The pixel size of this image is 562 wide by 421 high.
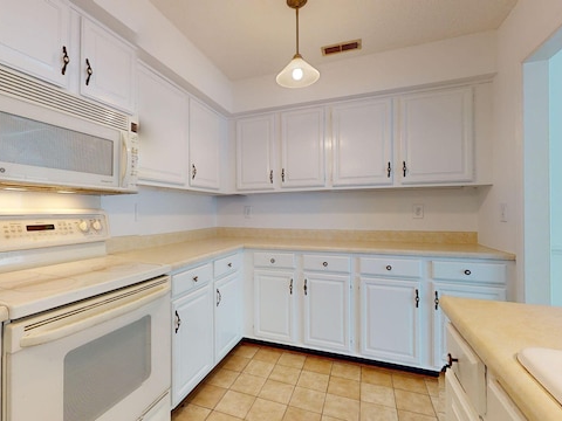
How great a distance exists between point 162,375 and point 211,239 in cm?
162

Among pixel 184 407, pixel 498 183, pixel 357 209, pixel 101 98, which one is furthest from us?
pixel 357 209

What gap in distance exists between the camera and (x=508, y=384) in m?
0.58

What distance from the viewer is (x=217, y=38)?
208 cm

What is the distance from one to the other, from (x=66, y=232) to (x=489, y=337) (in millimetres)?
1759

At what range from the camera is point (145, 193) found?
2.06m

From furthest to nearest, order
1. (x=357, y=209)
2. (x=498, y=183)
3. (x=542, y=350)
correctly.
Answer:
(x=357, y=209) → (x=498, y=183) → (x=542, y=350)

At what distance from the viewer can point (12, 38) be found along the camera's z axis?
1.00m

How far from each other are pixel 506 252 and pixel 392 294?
758 mm

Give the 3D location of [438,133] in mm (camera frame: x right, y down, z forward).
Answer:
(1214, -602, 2372)

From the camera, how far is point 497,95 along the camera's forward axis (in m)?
2.22

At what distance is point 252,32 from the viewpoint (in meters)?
2.04

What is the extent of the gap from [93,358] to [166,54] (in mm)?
1794

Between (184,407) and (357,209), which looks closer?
(184,407)

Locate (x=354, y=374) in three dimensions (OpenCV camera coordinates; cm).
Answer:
(51, 119, 213)

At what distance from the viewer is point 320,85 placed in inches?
99.5

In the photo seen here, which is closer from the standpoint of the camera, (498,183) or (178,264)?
(178,264)

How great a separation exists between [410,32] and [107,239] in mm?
2511

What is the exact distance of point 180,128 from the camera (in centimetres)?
211

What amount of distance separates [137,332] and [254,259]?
4.20ft

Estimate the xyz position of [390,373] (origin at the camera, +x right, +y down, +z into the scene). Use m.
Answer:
(0.78, 1.19, 2.17)

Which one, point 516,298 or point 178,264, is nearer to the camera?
point 178,264

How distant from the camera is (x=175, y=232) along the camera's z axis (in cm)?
240
